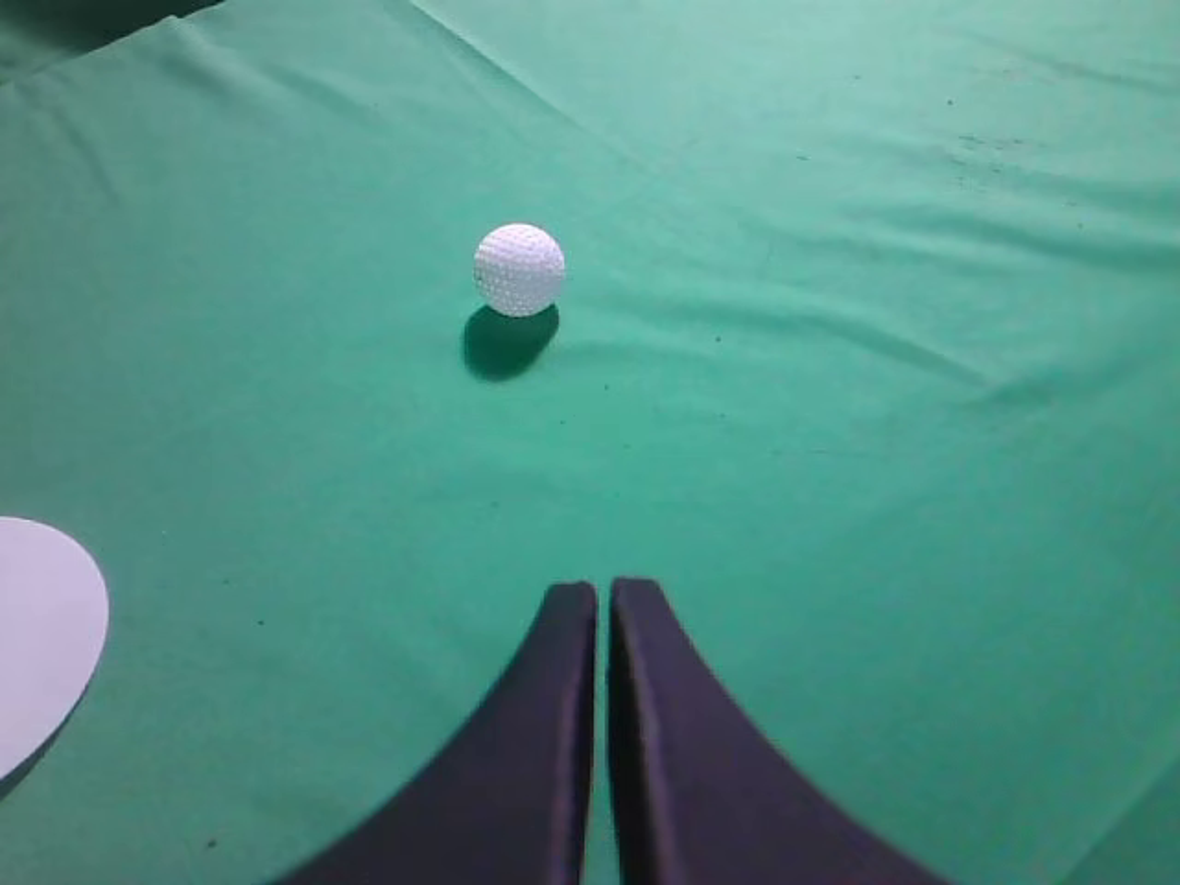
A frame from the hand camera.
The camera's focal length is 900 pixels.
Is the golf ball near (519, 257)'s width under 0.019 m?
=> no
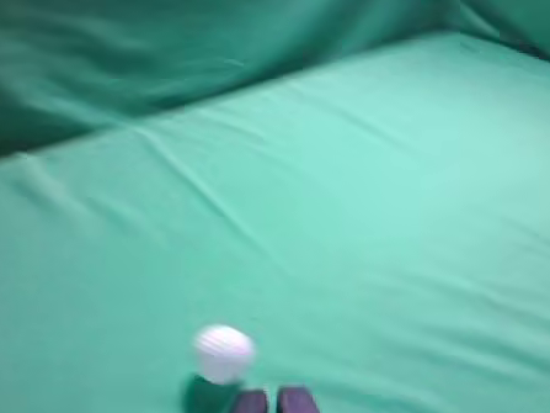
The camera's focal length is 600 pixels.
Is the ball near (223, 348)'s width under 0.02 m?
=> no
